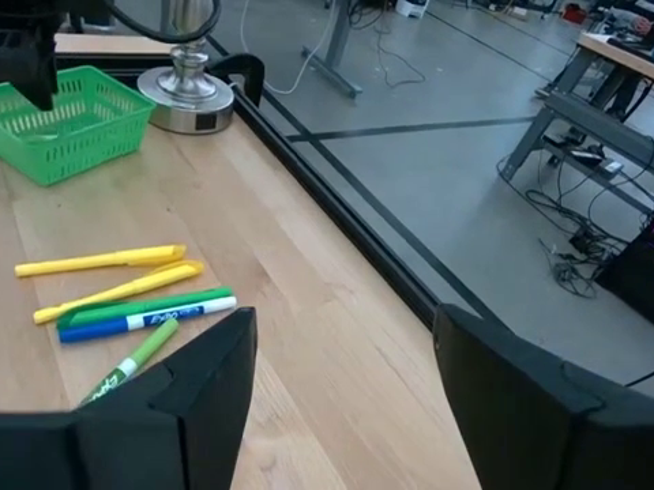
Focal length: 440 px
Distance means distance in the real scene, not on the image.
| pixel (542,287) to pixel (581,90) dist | 4 feet |
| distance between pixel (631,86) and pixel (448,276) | 5 feet |
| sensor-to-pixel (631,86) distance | 8 feet |
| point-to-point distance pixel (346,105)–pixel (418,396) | 9 feet |
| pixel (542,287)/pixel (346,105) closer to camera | pixel (542,287) |
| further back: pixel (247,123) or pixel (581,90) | pixel (581,90) |
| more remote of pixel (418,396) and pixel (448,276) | pixel (448,276) |
